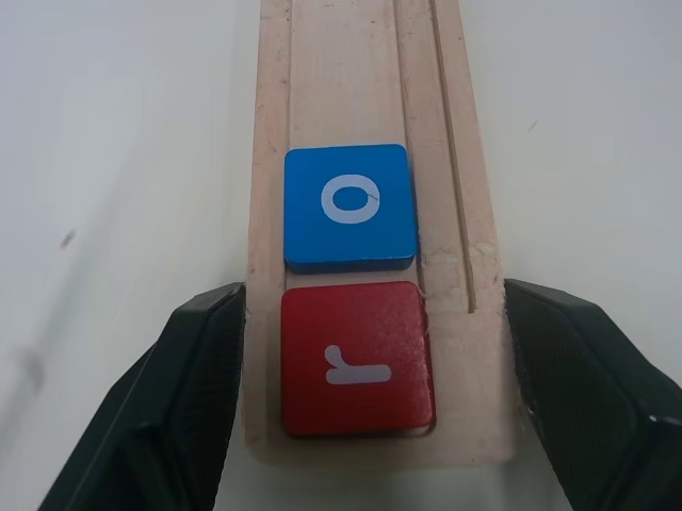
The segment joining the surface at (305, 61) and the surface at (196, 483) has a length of one hundred twelve millimetres.
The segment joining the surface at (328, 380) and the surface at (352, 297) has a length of eighteen millimetres.
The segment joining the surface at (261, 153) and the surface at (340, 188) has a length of twenty-six millimetres.
